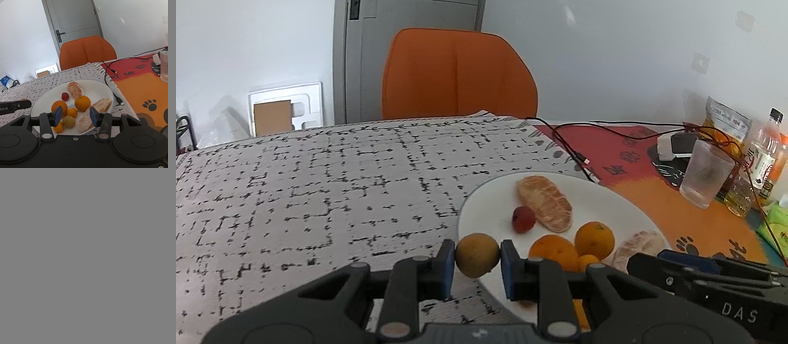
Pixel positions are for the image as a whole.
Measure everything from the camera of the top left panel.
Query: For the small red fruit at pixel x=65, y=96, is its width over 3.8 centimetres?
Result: no
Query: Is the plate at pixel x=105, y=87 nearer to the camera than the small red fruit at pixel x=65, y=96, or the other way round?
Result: the plate
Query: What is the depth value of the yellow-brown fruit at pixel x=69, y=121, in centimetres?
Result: 18.6 centimetres
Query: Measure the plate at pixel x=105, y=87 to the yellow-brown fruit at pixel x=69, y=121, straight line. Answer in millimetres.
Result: 122 millimetres
